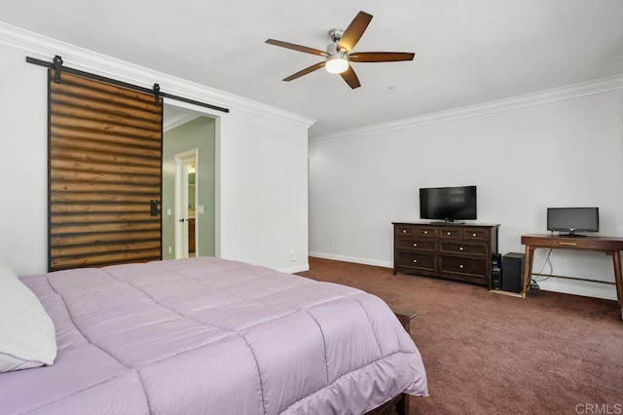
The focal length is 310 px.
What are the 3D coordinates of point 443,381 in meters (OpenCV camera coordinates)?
(0.87, 1.15, 2.07)

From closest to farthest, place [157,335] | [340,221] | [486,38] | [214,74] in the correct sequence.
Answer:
[157,335], [486,38], [214,74], [340,221]

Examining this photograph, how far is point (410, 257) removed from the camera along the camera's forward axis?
508 cm

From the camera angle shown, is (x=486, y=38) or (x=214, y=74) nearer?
(x=486, y=38)

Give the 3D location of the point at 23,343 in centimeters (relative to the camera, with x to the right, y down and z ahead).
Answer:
(-80, 38, 87)

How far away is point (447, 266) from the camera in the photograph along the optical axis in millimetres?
4703

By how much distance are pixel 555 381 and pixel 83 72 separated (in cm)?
470

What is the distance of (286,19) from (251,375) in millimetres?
2566

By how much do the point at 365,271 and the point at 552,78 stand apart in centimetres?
373

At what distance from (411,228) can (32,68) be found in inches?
195

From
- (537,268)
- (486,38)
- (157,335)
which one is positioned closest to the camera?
(157,335)

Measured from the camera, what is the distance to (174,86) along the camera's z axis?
380 cm

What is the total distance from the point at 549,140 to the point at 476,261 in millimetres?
1907

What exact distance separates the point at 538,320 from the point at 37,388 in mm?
3867

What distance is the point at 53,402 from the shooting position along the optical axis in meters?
0.76

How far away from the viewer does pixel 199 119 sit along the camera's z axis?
500cm

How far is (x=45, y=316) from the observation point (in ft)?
3.61

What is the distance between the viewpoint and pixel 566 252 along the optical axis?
13.5ft

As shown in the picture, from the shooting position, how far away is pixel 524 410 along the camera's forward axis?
5.83 feet

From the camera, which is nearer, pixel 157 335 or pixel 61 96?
pixel 157 335

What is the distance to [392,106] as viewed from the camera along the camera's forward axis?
4812 mm

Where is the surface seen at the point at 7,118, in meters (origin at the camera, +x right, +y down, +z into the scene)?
(-2.66, -0.78, 2.75)

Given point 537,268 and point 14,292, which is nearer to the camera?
point 14,292
